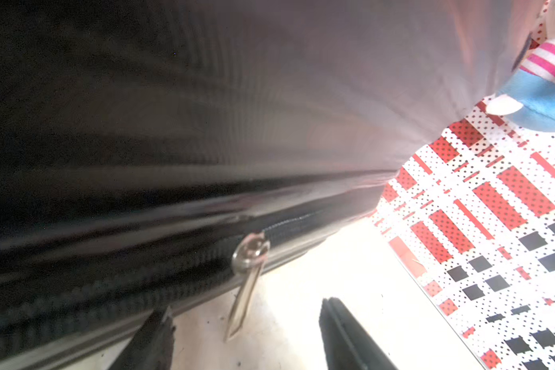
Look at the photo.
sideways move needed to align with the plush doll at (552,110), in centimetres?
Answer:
The lateral move that lines the hand up with the plush doll at (552,110) is 29.4 centimetres right.
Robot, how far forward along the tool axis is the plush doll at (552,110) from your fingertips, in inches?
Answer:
The remaining forward travel before the fingers are even with the plush doll at (552,110) is 7.6 inches.
